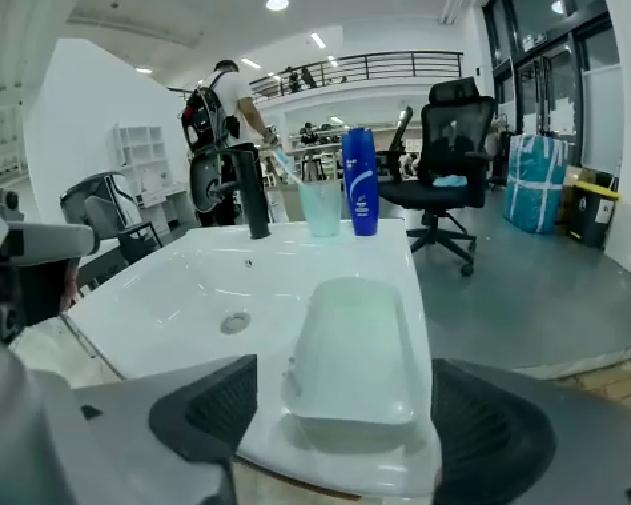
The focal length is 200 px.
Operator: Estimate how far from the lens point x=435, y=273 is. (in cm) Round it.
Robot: 100 cm.
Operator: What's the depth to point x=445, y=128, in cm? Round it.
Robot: Point x=445, y=128 sits about 99 cm away.
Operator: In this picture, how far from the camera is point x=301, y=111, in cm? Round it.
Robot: Approximately 484 cm.
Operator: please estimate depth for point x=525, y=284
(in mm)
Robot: 744 mm from the camera.
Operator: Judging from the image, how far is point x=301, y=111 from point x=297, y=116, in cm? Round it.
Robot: Best guess: 28 cm.
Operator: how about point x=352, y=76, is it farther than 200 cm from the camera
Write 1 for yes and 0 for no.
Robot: 1
